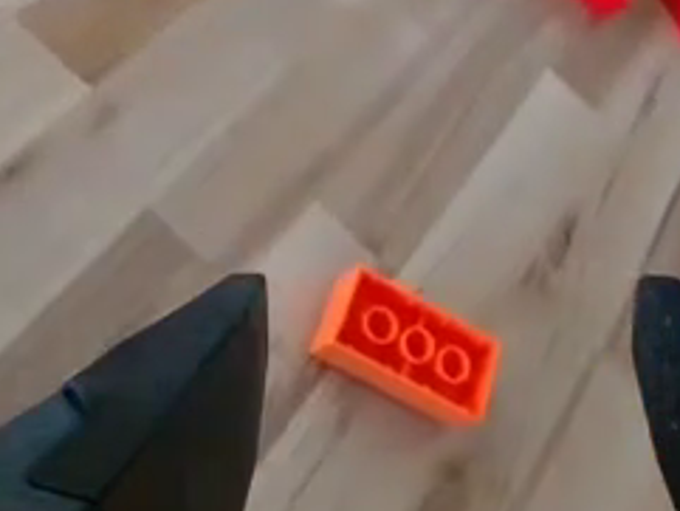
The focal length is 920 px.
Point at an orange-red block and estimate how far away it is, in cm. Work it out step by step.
Location: (402, 343)
Edge pixels: (324, 306), (494, 388)
Size in the image = √((494 − 324)² + (388 − 306)²) = 189 px
True size ≈ 7.0 cm
Depth = focal length × true size ÷ size in the image = 920 × 7.0 ÷ 189 = 34.1 cm
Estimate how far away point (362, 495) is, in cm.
32.1
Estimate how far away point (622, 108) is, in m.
0.455
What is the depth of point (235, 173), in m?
0.345
